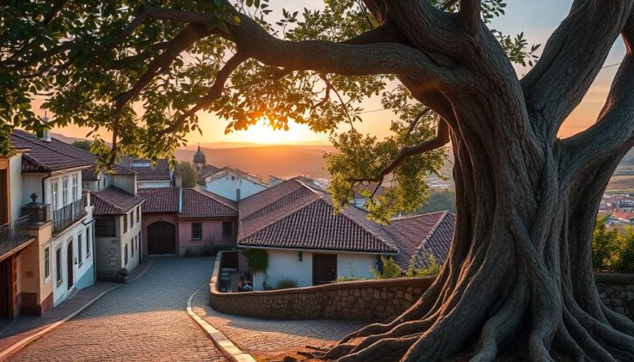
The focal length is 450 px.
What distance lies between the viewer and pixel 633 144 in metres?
6.64

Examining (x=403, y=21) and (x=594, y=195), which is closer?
(x=403, y=21)

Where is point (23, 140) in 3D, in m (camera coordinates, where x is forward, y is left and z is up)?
(18.54, 11.93, 1.65)

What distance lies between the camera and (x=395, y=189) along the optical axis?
1109 cm

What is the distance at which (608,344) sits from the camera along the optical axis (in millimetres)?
5632

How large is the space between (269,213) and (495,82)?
24.8 m

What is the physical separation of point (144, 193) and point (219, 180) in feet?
23.9

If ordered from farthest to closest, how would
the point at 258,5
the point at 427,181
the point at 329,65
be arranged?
the point at 427,181 → the point at 258,5 → the point at 329,65

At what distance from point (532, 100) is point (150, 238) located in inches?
1328

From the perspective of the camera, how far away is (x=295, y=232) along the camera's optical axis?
72.6 feet

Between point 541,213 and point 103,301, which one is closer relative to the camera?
point 541,213

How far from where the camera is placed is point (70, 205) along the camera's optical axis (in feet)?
68.3

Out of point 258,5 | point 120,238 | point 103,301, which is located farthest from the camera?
point 120,238

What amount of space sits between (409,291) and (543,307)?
3395mm

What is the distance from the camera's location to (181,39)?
5.58m

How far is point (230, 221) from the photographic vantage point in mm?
35726

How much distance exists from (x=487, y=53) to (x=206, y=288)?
851 inches

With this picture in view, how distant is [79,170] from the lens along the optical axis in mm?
22435

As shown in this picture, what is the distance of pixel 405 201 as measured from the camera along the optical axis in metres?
10.9

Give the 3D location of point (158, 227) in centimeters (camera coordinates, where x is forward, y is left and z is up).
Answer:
(3544, 1231, -361)

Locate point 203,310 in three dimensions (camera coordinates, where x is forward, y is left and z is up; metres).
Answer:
(17.10, 4.25, -4.87)

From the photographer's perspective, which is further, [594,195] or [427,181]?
[427,181]

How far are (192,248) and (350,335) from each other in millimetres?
30265
